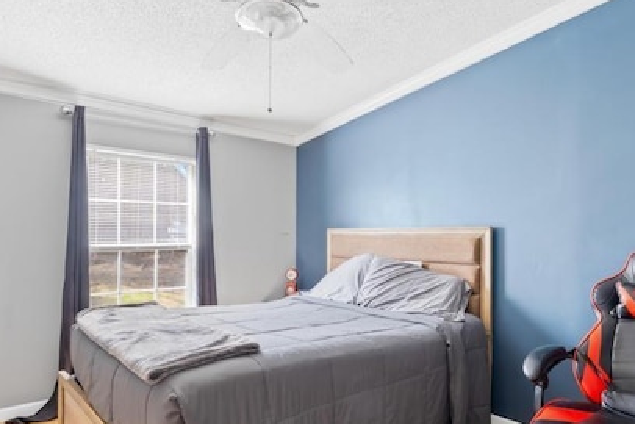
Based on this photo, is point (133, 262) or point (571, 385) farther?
point (133, 262)

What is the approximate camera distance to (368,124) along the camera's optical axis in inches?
150

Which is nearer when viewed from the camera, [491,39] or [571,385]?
[571,385]

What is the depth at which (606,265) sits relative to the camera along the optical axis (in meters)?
2.05

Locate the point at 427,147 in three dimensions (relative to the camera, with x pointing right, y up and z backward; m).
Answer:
(0.87, 0.49, -3.15)

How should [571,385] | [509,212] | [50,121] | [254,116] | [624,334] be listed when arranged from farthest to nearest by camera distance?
[254,116]
[50,121]
[509,212]
[571,385]
[624,334]

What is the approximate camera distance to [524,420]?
2.37 metres

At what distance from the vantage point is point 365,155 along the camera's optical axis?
3.81 metres

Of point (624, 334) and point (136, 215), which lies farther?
point (136, 215)

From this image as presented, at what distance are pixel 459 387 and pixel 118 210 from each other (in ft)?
10.5

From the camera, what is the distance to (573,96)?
226cm

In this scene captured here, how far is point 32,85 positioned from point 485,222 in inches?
138

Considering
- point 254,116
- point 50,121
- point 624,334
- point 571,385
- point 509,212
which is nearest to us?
point 624,334

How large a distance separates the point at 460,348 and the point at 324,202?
2.42 m

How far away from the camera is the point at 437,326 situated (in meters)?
2.25

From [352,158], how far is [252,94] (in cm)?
107

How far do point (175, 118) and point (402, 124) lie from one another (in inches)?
84.3

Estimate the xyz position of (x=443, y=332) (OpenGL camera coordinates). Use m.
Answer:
(0.71, -0.68, -2.21)

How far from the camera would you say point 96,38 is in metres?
2.69

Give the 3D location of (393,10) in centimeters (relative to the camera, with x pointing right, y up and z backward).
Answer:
(43, 111, -233)

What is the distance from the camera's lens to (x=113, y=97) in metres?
3.69

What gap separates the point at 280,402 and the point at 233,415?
201 mm

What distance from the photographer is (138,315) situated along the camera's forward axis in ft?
7.73
